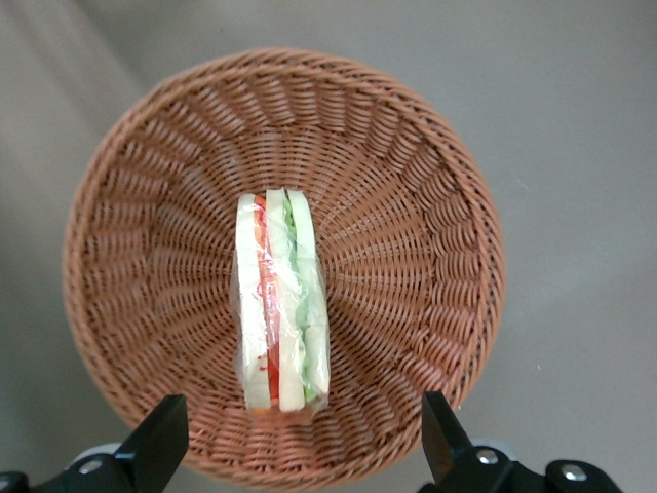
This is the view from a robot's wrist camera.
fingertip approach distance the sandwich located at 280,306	5 cm
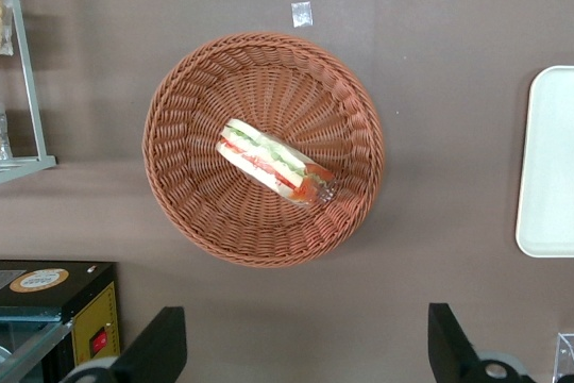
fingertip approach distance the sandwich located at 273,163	29 cm
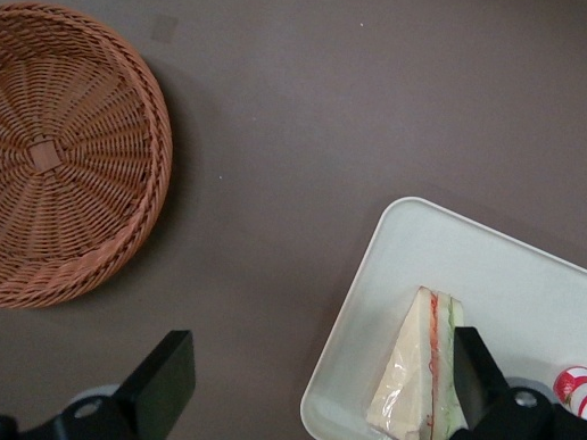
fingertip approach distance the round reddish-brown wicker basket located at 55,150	30 cm
